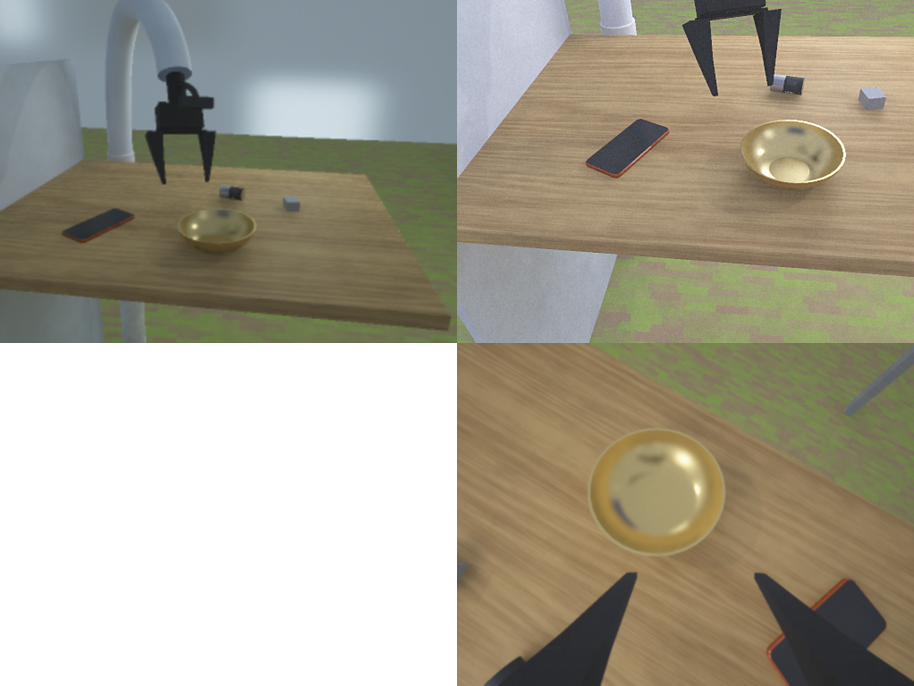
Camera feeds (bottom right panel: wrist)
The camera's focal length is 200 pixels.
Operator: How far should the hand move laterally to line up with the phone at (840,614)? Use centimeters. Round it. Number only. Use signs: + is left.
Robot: -19
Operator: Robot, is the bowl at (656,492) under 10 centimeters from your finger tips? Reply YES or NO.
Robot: NO
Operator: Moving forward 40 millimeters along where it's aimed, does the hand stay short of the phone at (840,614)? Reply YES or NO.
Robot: YES
